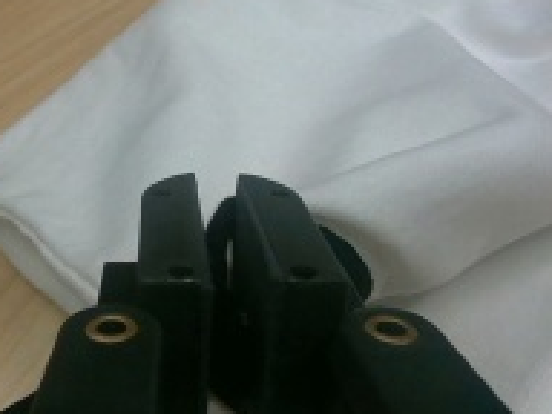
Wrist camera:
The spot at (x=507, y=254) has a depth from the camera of 17.6cm.
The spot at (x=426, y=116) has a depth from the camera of 18.5cm.
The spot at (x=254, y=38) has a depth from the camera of 21.2cm.
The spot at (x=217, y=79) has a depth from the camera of 20.1cm.
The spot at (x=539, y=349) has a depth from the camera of 15.0cm.
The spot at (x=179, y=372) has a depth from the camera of 7.7cm.
